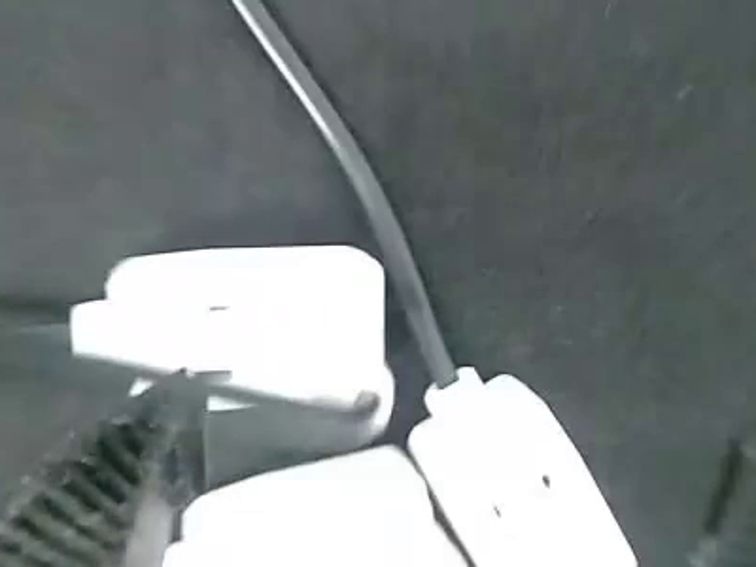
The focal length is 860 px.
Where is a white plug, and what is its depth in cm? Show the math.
Pixel: (530, 509)
Endpoints: (475, 564), (598, 490)
Span in the image = sqrt((598 - 475)^2 + (564 - 490)^2) = 144 px
Actual span ≈ 3.2 cm
Distance from the camera = focal length * actual span / span in the image = 860 * 3.2 / 144 = 19.1 cm
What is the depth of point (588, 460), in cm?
19.0
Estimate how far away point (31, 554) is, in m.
0.091
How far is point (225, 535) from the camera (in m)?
0.173
